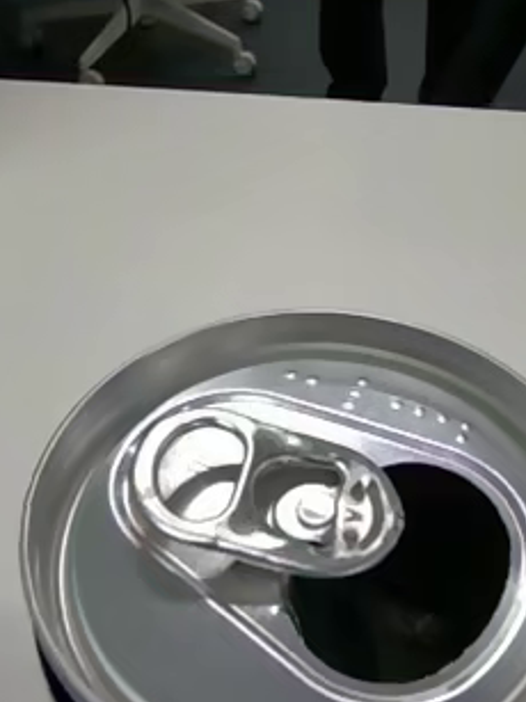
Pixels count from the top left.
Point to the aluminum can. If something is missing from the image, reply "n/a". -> x=325, y=591
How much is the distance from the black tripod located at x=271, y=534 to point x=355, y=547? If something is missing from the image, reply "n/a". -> n/a
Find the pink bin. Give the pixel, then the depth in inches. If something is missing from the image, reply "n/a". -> n/a
